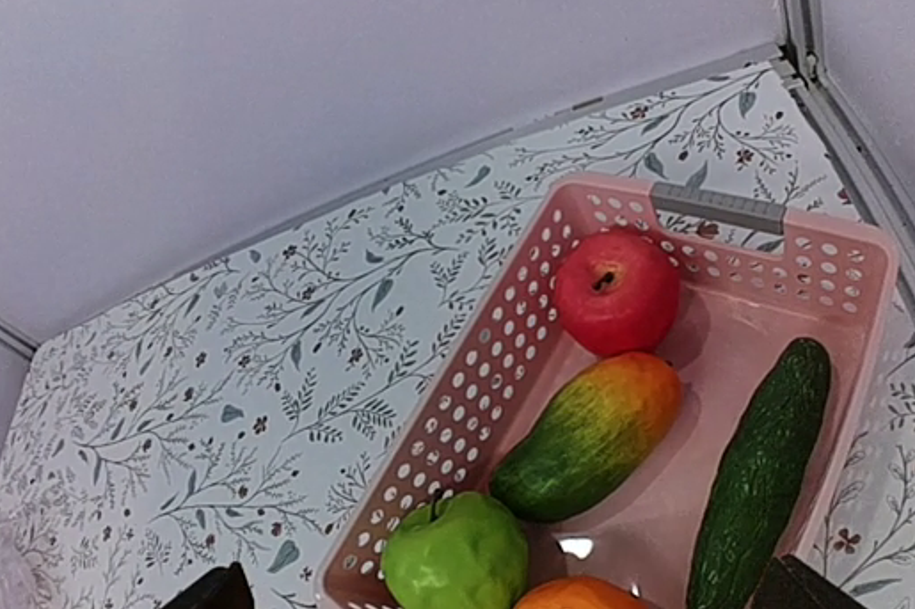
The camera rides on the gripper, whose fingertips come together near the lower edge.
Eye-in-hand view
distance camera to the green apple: 0.270 meters
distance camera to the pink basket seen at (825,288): 0.305 meters
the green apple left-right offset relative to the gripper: 0.020 meters left
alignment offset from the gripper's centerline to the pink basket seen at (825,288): 0.185 meters right and 0.040 meters down
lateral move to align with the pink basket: 0.185 meters right
